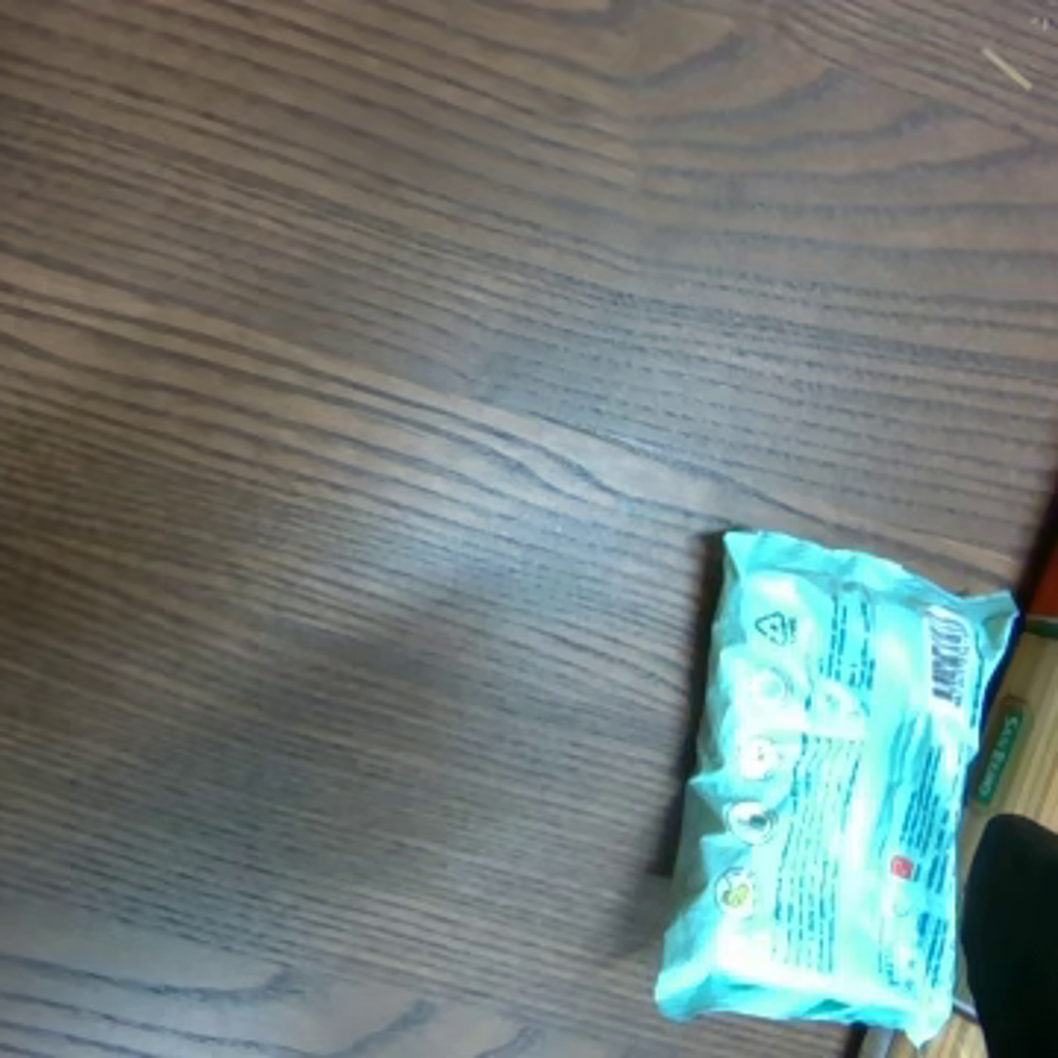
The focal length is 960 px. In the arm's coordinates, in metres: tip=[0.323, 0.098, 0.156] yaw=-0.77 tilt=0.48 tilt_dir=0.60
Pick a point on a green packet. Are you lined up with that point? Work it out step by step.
Green packet: at (853, 650)
Going straight down, the gripper lands at: (383, 660)
Gap right in the picture ≈ 0.123 m
Gap up in the picture ≈ 0.005 m
Picture right, in the arm's axes = (cos(yaw), sin(yaw)) = (cos(-0.77), sin(-0.77)) = (0.718, -0.696)
Picture up, in the arm's axes = (-sin(yaw), cos(yaw)) = (0.696, 0.718)
Move = gap right × picture right + gap up × picture up = 0.123 × (0.718, -0.696) + 0.005 × (0.696, 0.718) = (0.092, -0.082) m
Goal = tip + move = (0.323, 0.098) + (0.092, -0.082) = (0.415, 0.016) m
Length of the move = √(0.092² + (-0.082)²) = 0.123 m
Lined up (within 0.02 m)? 0.123 ≥ 0.02, so no
